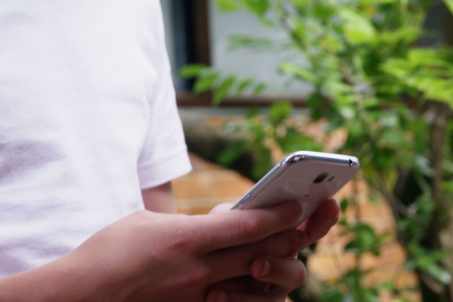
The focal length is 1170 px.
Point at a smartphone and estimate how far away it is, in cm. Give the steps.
Pixel: (301, 181)
Opposite edges: (231, 207), (359, 162)
Size in the image = √((359 - 231)² + (207 - 162)²) = 136 px
Actual size ≈ 10.5 cm
Depth = focal length · actual size / size in the image = 1170 · 10.5 / 136 = 90.3 cm
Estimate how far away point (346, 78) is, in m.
1.70
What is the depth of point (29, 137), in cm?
98.8
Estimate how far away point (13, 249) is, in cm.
96.4
